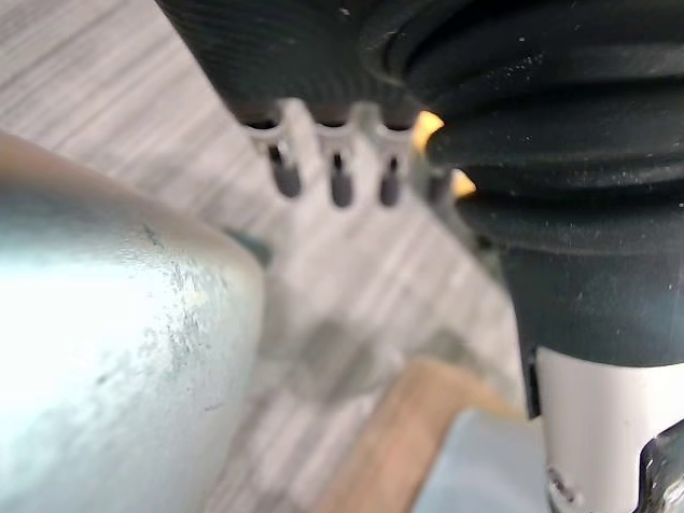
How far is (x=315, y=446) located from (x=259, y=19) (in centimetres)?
64.1

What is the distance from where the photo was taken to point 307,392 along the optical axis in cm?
57.8

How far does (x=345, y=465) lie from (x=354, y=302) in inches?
11.70

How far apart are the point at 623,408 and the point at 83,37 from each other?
67.6 centimetres

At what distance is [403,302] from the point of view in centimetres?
67.3

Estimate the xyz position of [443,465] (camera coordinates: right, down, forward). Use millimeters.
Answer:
(147, 303, 463)

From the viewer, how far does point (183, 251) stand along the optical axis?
0.119m

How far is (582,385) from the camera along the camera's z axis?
0.069 m

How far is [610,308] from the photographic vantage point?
0.061 m

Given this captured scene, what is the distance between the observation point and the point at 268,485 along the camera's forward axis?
0.544 metres

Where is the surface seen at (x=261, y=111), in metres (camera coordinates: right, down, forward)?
(-0.029, -0.052, 0.120)

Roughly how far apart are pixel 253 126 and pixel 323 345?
506 millimetres

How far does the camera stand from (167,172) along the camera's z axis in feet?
1.660

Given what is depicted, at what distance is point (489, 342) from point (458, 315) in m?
0.124

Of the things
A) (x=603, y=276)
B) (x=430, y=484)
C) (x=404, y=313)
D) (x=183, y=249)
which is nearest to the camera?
(x=603, y=276)

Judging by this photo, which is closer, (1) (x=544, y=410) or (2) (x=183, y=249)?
(1) (x=544, y=410)

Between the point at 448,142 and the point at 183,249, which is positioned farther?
the point at 183,249

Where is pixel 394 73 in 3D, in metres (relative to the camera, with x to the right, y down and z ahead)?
(0.013, -0.043, 0.078)

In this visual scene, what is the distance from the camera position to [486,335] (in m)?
0.769

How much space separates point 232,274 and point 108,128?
0.482 metres

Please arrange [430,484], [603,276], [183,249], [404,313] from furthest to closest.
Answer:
[404,313]
[430,484]
[183,249]
[603,276]

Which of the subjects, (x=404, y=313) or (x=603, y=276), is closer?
(x=603, y=276)

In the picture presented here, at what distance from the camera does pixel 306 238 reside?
1.936ft
